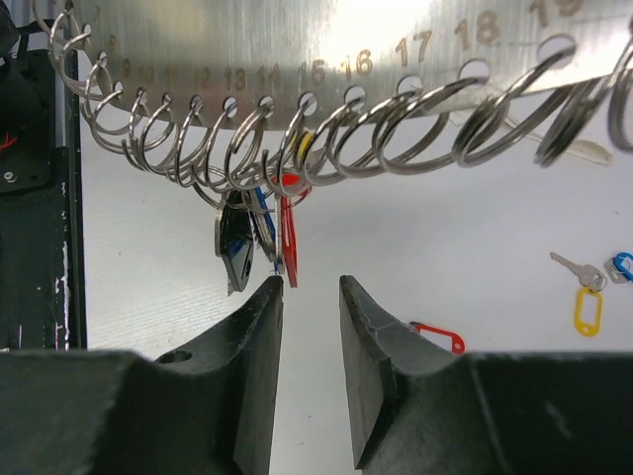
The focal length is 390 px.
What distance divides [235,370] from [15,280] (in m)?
0.388

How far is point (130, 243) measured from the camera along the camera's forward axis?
0.373 metres

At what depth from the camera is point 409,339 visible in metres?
0.086

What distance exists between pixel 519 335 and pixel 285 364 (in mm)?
216

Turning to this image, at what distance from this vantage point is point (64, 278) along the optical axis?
1.158ft

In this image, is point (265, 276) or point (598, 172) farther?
point (598, 172)

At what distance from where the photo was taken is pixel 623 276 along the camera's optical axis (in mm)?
382

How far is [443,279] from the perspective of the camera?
372mm

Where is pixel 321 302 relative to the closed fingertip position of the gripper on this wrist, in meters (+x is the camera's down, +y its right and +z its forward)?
(0.042, 0.007, 0.208)

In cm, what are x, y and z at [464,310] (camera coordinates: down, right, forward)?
(6.7, 13.9, 36.1)

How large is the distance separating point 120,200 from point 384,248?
0.272 meters

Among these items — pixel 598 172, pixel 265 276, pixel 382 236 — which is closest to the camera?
pixel 265 276

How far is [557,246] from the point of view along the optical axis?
1.288 ft

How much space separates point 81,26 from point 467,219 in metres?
0.374

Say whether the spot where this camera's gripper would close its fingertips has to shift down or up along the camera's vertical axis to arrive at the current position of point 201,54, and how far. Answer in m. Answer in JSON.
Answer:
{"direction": "up", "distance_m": 0.058}

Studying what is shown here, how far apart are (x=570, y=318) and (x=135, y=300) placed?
40.6 cm

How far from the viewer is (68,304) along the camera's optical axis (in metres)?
0.344

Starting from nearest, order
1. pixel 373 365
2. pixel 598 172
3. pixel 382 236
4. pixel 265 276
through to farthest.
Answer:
pixel 373 365
pixel 265 276
pixel 382 236
pixel 598 172

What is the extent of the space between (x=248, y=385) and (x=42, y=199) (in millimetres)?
418

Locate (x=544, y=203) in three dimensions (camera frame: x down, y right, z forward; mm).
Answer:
(-38, 246, 414)

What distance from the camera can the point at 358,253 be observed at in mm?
379

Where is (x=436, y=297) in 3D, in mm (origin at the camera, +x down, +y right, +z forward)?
(55, 114, 364)

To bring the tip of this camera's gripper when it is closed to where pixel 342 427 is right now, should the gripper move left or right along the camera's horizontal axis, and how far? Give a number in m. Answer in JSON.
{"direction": "right", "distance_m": 0.023}

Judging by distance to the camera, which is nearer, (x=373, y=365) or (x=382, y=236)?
(x=373, y=365)

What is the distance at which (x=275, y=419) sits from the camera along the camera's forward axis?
12.39 inches

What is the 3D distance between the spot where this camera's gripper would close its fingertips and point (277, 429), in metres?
0.215

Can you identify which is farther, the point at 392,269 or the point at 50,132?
the point at 50,132
